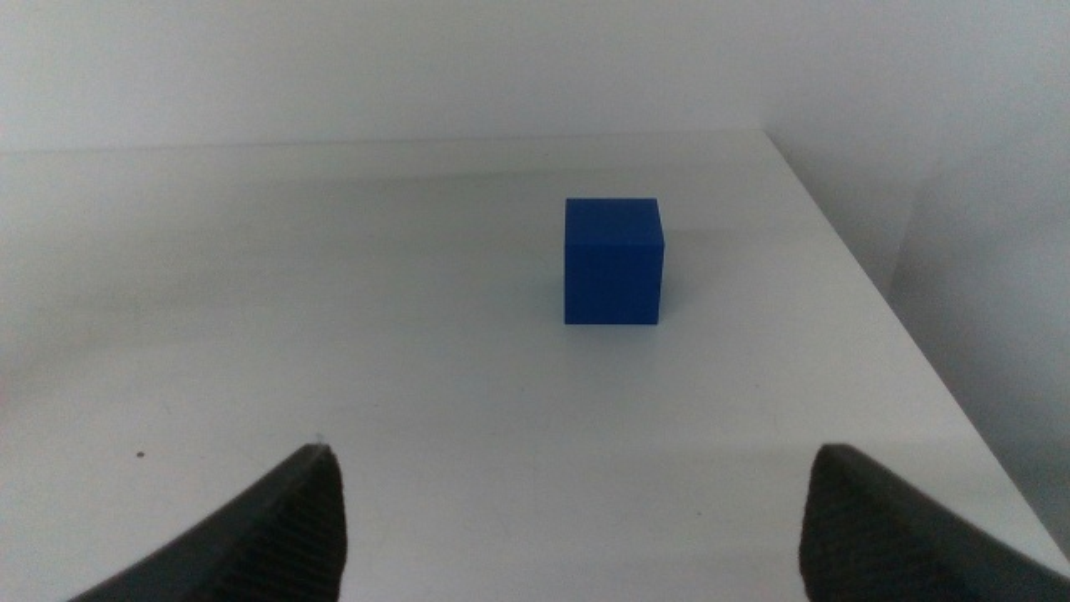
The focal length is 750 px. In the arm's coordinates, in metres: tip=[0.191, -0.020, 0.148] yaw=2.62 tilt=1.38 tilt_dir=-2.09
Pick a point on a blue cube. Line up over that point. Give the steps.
Blue cube: pixel (612, 260)
Going straight down, the gripper lands: below the picture
Gap right in the picture ≈ 0.030 m
Gap up in the picture ≈ 0.243 m
Picture right, in the arm's axes = (cos(yaw), sin(yaw)) = (cos(2.62), sin(2.62)) = (-0.867, 0.498)
Picture up, in the arm's axes = (-sin(yaw), cos(yaw)) = (-0.498, -0.867)
Move = gap right × picture right + gap up × picture up = 0.030 × (-0.867, 0.498) + 0.243 × (-0.498, -0.867) = (-0.147, -0.196) m
New position = tip + move = (0.191, -0.020) + (-0.147, -0.196) = (0.044, -0.216) m
Length of the move = √((-0.147)² + (-0.196)²) = 0.245 m
Lined up to begin with (within 0.02 m)? 0.245 ≥ 0.02, so no
